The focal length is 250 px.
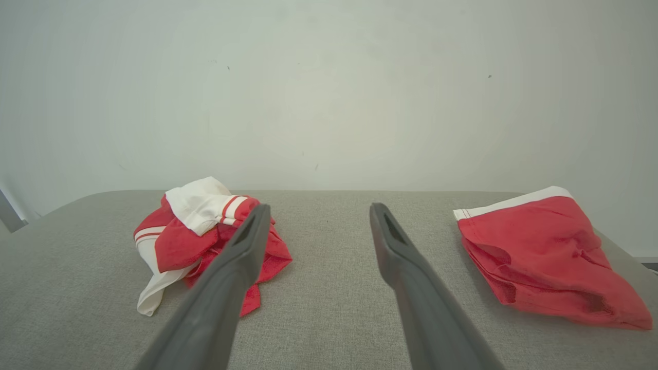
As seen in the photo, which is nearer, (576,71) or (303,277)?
(303,277)

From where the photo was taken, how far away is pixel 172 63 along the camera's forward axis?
55.2cm

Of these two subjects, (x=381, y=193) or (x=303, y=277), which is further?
(x=381, y=193)

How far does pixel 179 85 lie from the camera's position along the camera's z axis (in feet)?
1.875

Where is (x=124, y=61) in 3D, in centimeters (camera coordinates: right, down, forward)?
(-48.2, -33.6, 56.1)

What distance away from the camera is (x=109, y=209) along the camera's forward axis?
467 mm

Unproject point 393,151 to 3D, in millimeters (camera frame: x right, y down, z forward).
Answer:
(148, -124, 579)

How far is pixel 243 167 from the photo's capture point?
64.3 cm

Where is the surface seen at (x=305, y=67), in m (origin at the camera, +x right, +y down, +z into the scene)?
(-0.052, -0.292, 0.525)

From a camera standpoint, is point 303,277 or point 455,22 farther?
point 455,22

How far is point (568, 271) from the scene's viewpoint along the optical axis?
0.227 metres

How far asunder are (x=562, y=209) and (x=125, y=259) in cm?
54.7

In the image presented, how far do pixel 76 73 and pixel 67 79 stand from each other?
40 millimetres

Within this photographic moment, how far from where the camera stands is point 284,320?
9.58 inches

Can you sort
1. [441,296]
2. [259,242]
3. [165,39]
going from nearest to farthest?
[441,296], [259,242], [165,39]

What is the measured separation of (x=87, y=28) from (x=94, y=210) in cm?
43.5

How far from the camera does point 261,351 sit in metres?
0.220

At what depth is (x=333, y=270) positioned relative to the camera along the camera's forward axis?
293mm

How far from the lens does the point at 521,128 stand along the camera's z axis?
52.3 cm

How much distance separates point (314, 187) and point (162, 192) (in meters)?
0.345

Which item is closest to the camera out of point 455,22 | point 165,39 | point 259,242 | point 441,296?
point 441,296

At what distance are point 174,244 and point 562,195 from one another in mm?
441

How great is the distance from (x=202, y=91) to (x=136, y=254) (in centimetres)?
40.7
